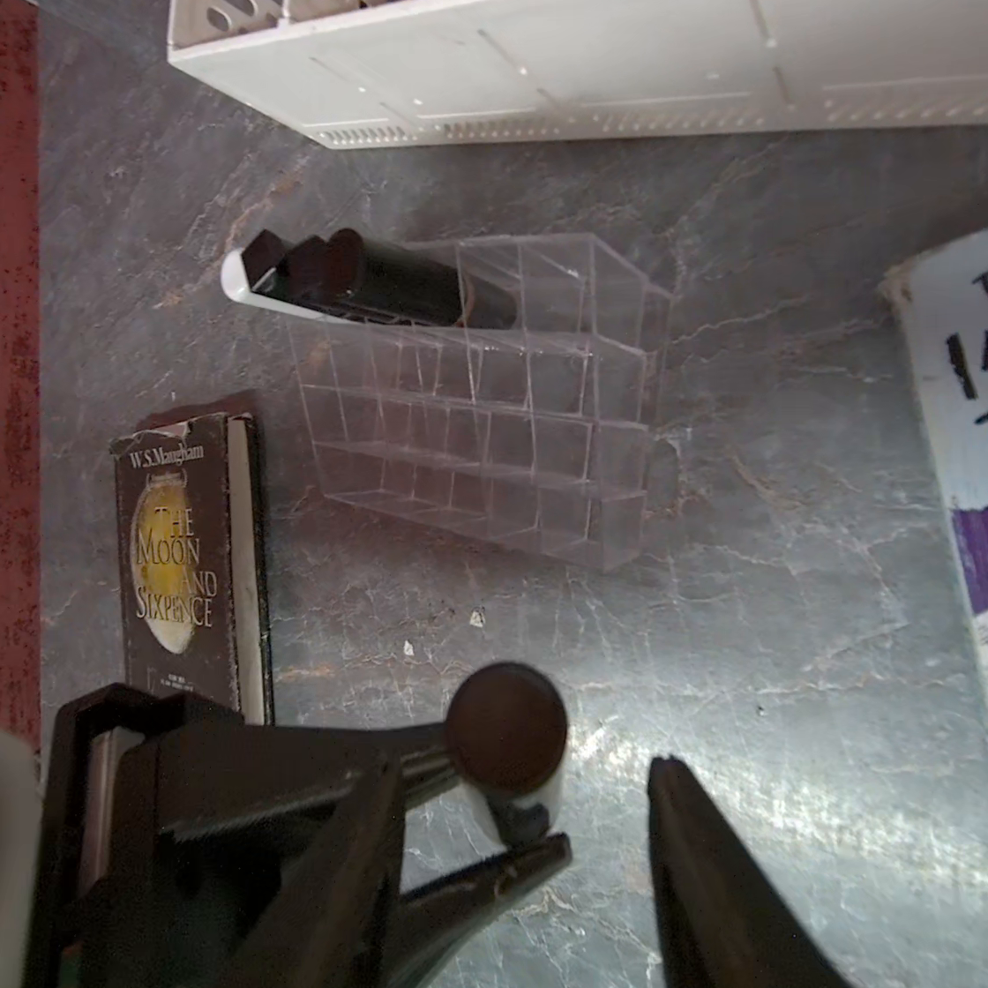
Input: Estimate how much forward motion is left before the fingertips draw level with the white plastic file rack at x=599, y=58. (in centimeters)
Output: 15.1cm from the fingertips.
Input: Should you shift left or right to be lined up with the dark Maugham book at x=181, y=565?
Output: Left!
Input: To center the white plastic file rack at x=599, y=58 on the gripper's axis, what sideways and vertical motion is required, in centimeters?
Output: It's 2.4cm to the right and 10.9cm up in the gripper's frame.
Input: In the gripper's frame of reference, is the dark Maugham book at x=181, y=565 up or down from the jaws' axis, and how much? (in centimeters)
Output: The TCP, moving up or down in the tool frame to center on the dark Maugham book at x=181, y=565, needs to go 14.0cm down.
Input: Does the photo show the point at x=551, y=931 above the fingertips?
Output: No.
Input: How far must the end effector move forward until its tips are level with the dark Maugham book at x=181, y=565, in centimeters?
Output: Approximately 25.0cm.
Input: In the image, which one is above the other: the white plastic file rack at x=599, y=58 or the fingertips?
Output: In the image, the white plastic file rack at x=599, y=58 is above the fingertips.
